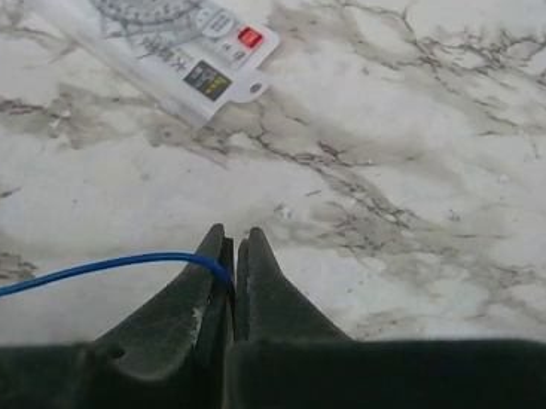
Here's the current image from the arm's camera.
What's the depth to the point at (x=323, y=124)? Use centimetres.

Estimated at 35.4 cm.

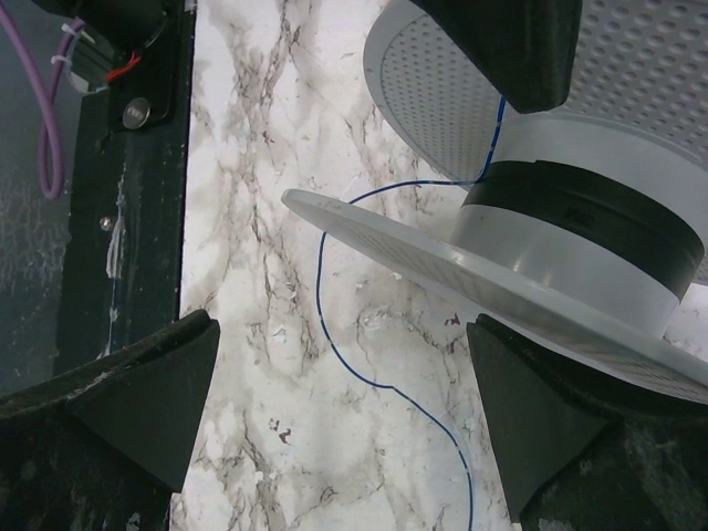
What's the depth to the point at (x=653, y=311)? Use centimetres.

Estimated at 12.6 cm.

